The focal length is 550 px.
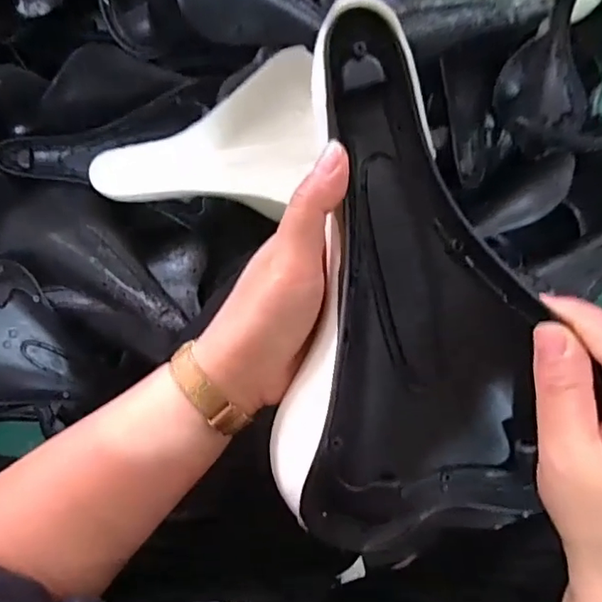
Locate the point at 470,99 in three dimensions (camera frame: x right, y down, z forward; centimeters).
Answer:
(20.5, -24.7, 78.5)

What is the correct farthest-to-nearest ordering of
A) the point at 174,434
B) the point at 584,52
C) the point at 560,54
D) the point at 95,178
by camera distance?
1. the point at 584,52
2. the point at 560,54
3. the point at 95,178
4. the point at 174,434

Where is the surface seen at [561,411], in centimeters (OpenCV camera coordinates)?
(11.1, 5.1, 25.7)

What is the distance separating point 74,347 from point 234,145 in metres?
0.276

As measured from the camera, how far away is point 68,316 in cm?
56.9

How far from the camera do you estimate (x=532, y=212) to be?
2.493 feet

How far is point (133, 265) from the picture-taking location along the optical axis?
55.7 cm

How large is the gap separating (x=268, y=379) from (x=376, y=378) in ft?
0.179

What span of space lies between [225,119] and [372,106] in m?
0.309

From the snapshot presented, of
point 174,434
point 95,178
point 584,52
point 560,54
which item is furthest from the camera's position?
point 584,52

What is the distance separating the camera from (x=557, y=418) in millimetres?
257

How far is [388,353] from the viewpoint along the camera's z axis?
0.290m

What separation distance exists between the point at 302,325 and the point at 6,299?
40.9cm

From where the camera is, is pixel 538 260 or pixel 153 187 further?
pixel 538 260

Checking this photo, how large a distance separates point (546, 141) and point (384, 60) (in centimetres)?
58.2

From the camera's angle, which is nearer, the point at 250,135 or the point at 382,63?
the point at 382,63

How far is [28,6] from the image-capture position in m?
0.495

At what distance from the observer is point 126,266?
55.5 centimetres

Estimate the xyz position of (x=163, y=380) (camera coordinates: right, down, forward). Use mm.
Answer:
(-74, 43, 280)

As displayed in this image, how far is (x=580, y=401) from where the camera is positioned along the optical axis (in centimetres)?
25.6

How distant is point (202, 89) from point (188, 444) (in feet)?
1.472

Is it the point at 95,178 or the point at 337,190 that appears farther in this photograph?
the point at 95,178

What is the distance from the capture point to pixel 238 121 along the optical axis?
0.569 meters
